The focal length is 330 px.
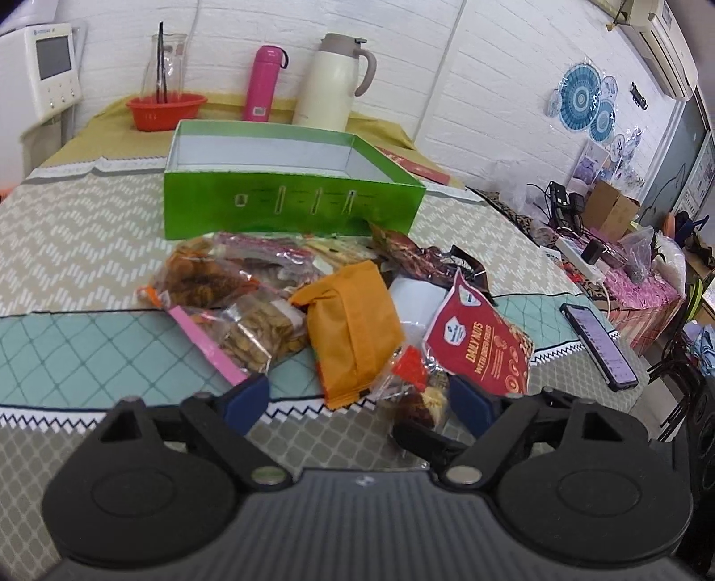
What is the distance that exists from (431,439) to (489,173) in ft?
3.746

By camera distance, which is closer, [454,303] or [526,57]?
[454,303]

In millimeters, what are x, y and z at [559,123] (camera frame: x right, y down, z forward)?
(757, -690, 1027)

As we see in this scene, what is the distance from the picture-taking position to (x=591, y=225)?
4.243ft

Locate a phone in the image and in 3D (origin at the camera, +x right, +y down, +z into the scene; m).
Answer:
[599,344], at (0.290, 0.059, 0.343)

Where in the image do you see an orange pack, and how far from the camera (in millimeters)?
(355, 324), 206 millimeters

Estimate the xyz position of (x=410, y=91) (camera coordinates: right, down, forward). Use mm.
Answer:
(118, -578, 804)

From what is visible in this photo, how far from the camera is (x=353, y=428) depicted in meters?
0.191

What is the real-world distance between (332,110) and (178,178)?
54.4 centimetres

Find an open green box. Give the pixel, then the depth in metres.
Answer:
(291, 204), 0.304 metres

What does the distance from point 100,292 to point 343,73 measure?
0.664 m

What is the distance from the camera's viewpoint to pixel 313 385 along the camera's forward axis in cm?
20.6

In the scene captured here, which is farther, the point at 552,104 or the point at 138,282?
the point at 552,104

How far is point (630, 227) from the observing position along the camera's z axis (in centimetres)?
130.6

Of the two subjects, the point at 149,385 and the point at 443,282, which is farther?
the point at 443,282

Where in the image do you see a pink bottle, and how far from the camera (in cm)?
[264, 83], 60.1 cm

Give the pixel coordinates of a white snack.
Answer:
(425,396)

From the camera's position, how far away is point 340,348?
0.202 m

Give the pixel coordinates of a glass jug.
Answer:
(172, 71)

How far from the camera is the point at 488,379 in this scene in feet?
0.748

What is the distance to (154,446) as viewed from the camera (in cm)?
6.0

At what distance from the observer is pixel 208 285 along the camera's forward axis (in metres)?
0.202

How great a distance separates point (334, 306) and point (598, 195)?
1.620 m
